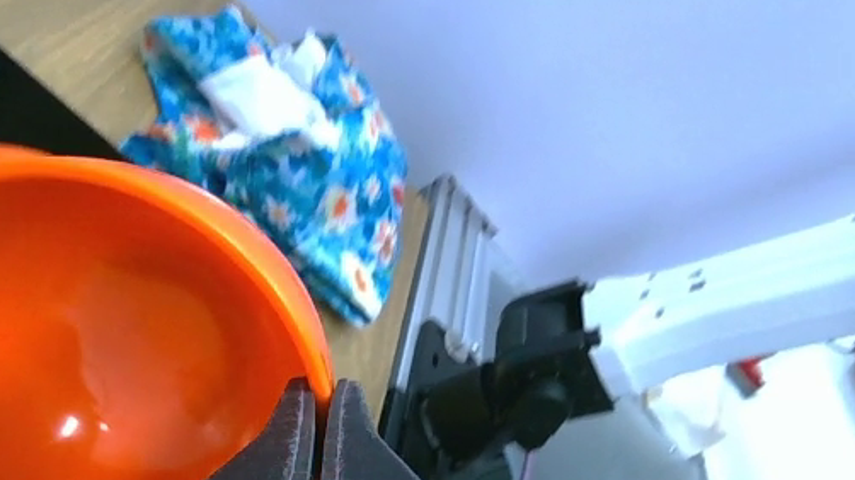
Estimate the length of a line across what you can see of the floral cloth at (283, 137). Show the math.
Actual size: about 21.8 cm
Edges: (143, 33), (399, 223)
Apparent size = sqrt((399 - 143)^2 + (223 - 33)^2) = 319 px
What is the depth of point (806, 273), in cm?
35.0
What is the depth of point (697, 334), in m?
0.376
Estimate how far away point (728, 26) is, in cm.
55.7
